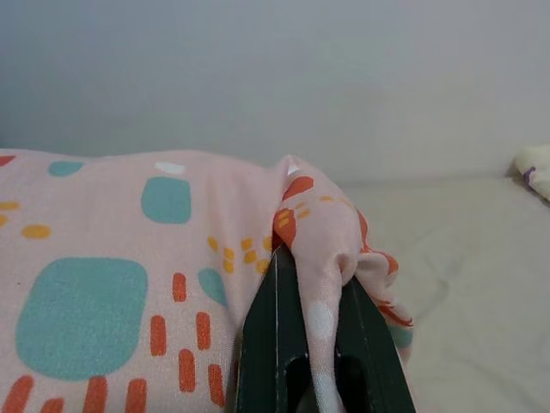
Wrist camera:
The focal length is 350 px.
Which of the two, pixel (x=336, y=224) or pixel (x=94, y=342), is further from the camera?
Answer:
pixel (x=336, y=224)
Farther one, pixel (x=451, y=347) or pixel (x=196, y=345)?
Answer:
pixel (x=451, y=347)
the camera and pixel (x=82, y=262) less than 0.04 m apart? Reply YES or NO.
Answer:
NO
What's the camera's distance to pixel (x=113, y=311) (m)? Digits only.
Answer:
0.07
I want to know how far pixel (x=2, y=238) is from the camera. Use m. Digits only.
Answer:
0.08
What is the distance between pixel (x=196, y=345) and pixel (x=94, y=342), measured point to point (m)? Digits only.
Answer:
0.02
